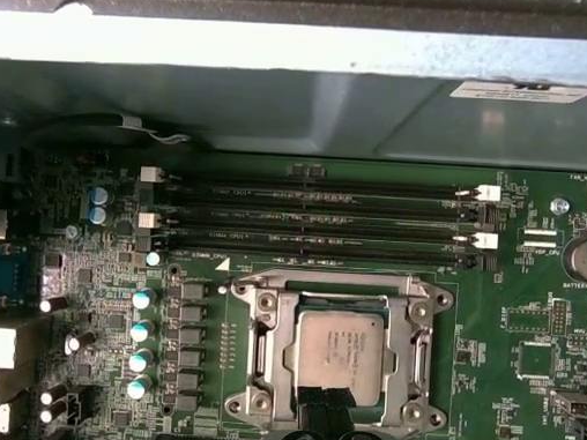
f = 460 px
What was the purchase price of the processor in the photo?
The photo cannot show its price.
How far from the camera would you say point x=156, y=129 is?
18.8 cm
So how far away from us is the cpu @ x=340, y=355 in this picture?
20.6 cm
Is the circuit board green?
Yes, it is green.
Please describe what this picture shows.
The picture shows the inside of a computer case, with a green circuit board holding a processor in a metal-framed socket, several long dark memory slots, and a grey metal wall behind them.
